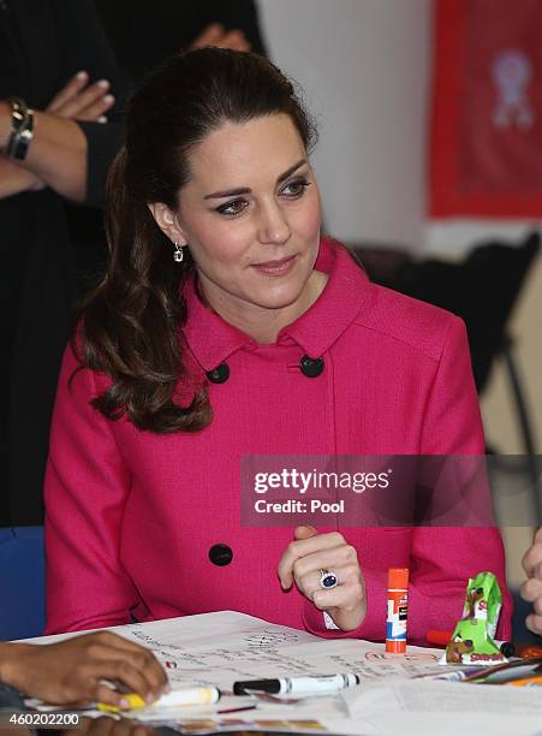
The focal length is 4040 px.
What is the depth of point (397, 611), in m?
4.174
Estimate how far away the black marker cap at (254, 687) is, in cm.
402.0
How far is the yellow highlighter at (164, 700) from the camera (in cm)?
399.5
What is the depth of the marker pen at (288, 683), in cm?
402.9
